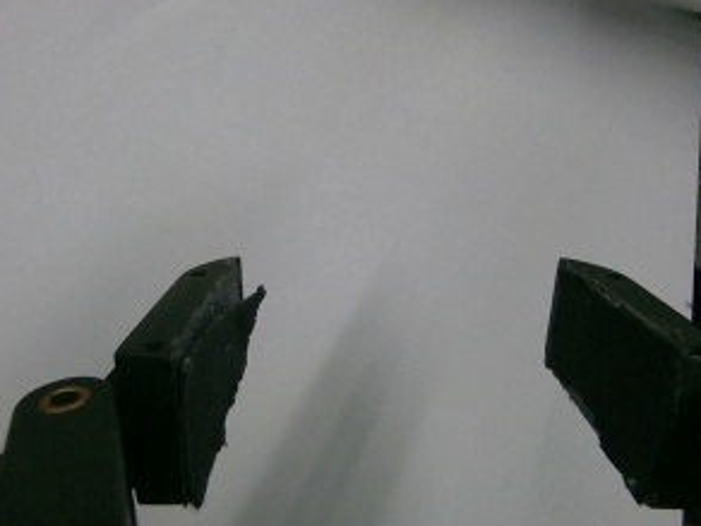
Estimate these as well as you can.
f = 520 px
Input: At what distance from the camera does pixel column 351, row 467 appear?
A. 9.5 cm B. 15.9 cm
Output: B. 15.9 cm
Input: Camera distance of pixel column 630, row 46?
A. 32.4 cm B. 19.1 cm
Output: A. 32.4 cm
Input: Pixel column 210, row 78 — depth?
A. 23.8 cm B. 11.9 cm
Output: A. 23.8 cm
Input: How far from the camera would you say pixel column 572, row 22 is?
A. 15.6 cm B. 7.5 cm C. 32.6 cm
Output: C. 32.6 cm
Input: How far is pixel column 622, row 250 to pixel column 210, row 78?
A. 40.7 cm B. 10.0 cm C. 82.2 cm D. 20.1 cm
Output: D. 20.1 cm
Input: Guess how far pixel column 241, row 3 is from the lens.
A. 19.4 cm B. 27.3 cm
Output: B. 27.3 cm
